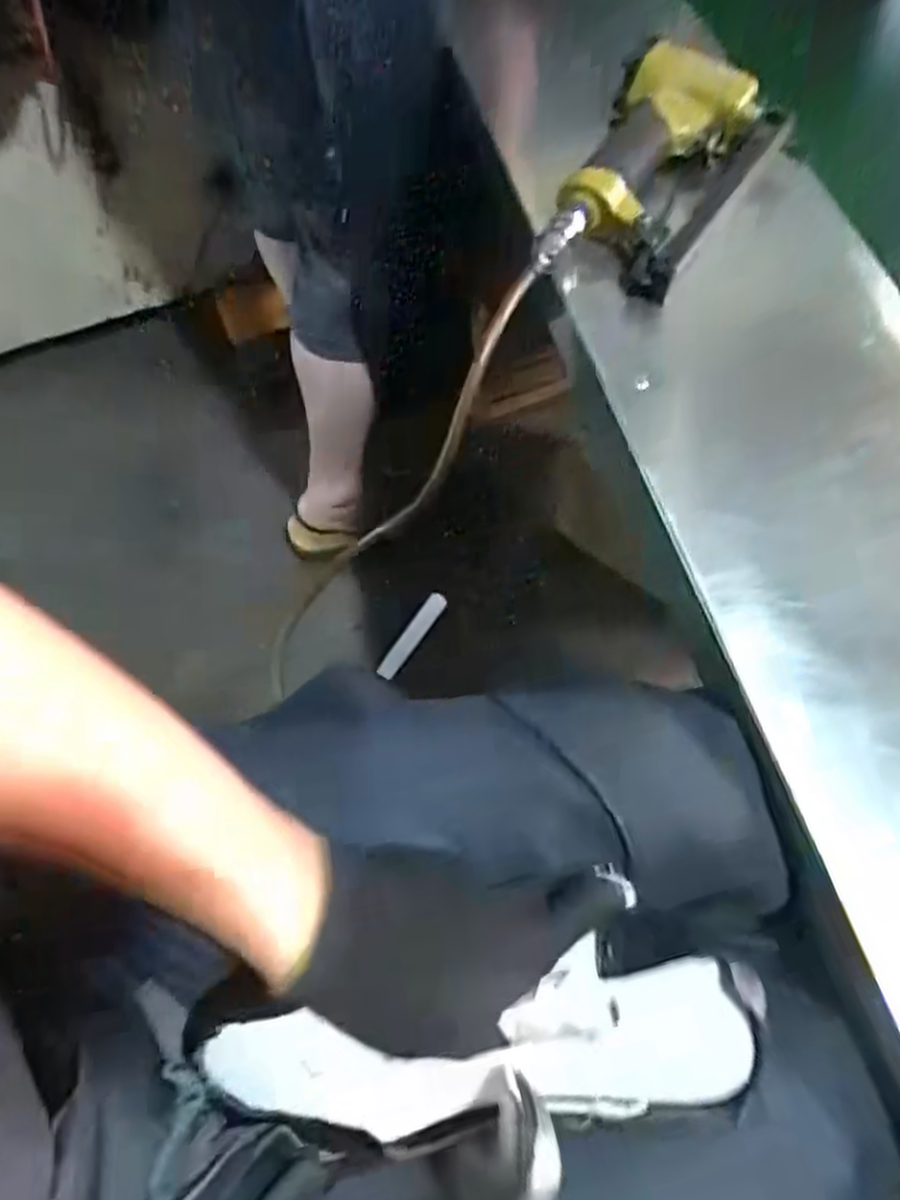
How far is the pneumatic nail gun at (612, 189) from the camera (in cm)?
52.6
